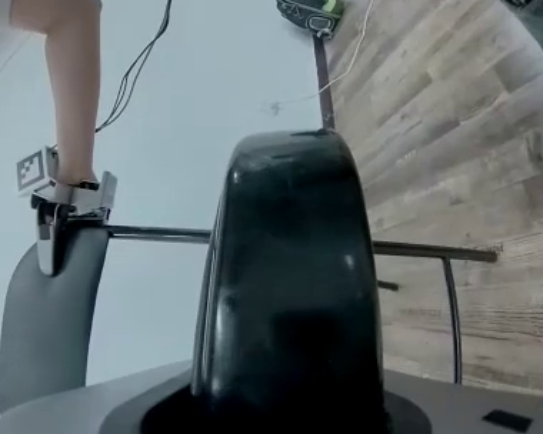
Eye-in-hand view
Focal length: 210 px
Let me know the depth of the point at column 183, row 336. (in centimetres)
The camera is 64.3 centimetres from the point at column 183, row 336.
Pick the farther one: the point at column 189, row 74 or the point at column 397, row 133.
The point at column 189, row 74 sits farther back.
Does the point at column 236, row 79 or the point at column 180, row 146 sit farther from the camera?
The point at column 236, row 79 is further away.
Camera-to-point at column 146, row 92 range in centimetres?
About 92.8 centimetres.
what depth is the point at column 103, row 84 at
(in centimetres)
Somewhere near 87.6 centimetres.
